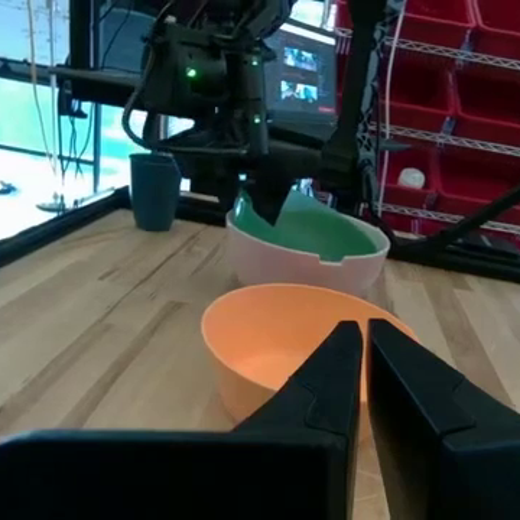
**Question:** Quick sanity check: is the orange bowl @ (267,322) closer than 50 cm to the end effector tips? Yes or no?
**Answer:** Yes.

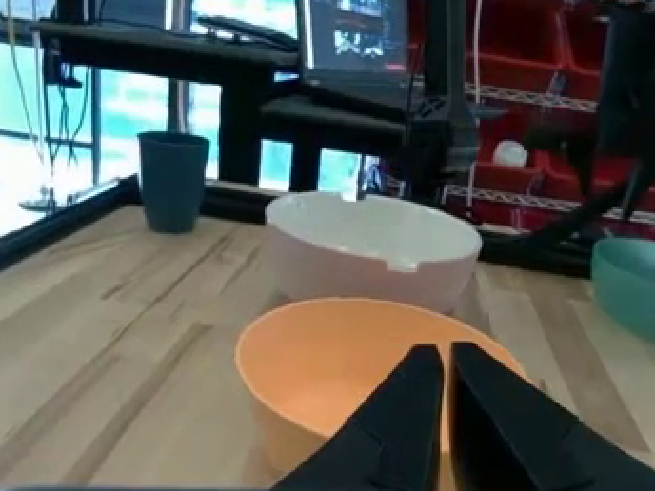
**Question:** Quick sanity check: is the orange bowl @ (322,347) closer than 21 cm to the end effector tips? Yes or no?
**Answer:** No.

